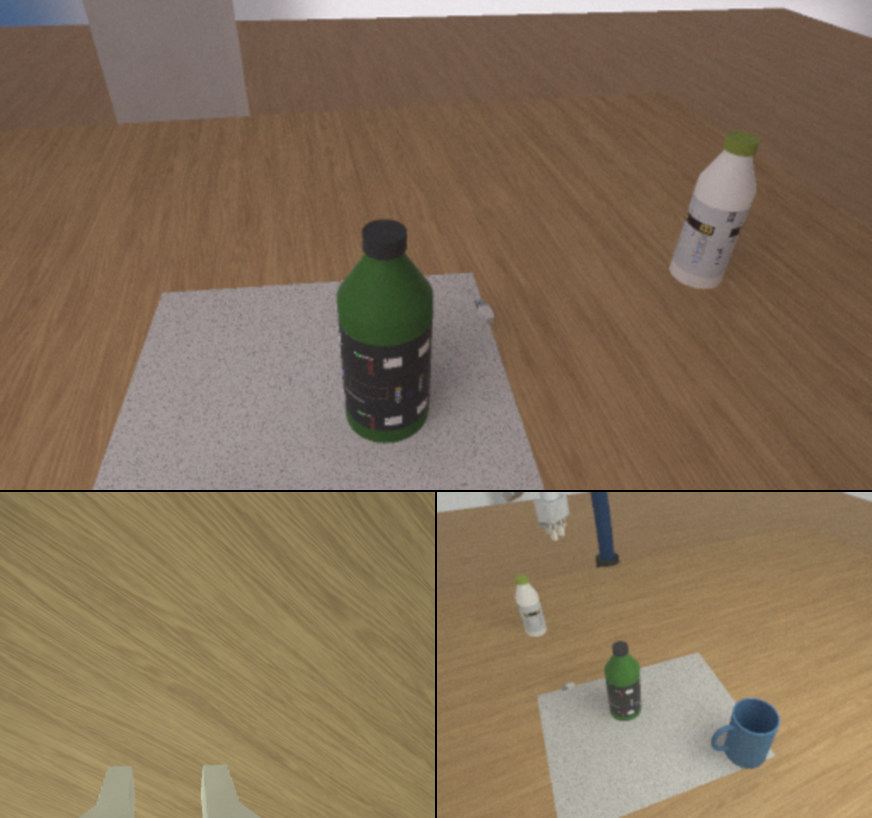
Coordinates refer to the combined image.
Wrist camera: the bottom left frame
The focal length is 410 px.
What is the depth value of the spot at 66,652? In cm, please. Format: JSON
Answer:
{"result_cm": 33}
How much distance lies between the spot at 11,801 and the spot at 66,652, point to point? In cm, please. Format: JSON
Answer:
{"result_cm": 21}
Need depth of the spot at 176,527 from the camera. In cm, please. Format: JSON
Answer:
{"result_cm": 29}
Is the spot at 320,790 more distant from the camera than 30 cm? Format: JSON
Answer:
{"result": true}
